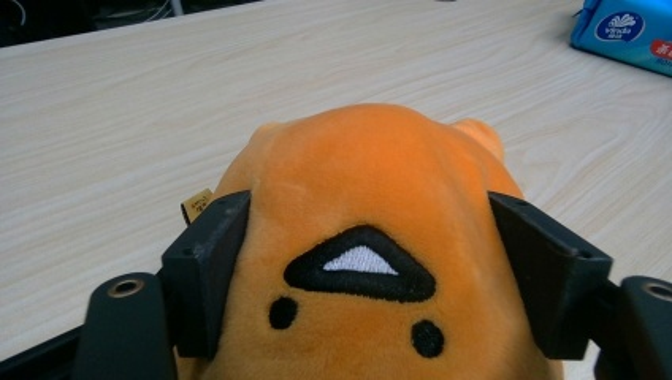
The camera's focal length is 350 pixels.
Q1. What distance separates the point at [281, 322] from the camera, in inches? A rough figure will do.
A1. 3 inches

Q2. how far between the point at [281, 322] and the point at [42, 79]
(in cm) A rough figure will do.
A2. 34 centimetres

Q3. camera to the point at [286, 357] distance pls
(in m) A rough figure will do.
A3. 0.07 metres

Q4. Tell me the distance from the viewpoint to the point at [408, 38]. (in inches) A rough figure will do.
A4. 15 inches

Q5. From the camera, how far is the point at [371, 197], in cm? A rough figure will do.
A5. 8 centimetres

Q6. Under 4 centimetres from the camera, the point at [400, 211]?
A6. no

